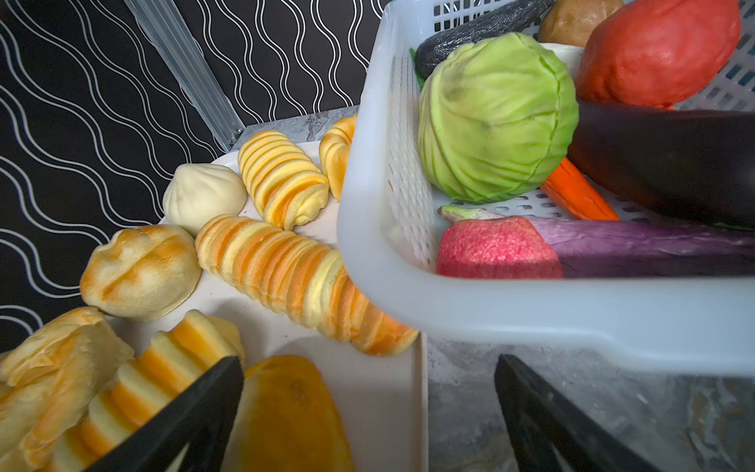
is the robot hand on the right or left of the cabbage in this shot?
left

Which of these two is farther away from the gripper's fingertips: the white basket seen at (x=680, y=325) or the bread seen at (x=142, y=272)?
bread

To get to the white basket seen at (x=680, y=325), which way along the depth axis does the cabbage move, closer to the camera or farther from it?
closer

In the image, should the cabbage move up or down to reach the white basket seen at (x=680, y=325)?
down

